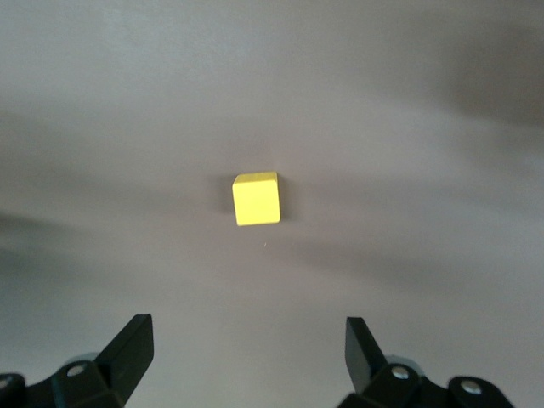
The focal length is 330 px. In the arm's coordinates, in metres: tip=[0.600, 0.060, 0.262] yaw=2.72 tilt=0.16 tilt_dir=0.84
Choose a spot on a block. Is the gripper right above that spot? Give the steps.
Block: pixel (256, 199)
Where the gripper would land: (271, 208)
Error right in the picture ≈ -0.017 m
Error up in the picture ≈ 0.010 m
Picture right, in the arm's axes = (cos(yaw), sin(yaw)) = (cos(2.72), sin(2.72)) = (-0.912, 0.409)
Picture up, in the arm's axes = (-sin(yaw), cos(yaw)) = (-0.409, -0.912)
Move = error right × picture right + error up × picture up = -0.017 × (-0.912, 0.409) + 0.010 × (-0.409, -0.912) = (0.011, -0.016) m
Goal = tip + move = (0.600, 0.060) + (0.011, -0.016) = (0.611, 0.044) m
Length of the move = √(0.011² + (-0.016)²) = 0.019 m
Lined up (within 0.02 m)? 0.019 < 0.02, so yes
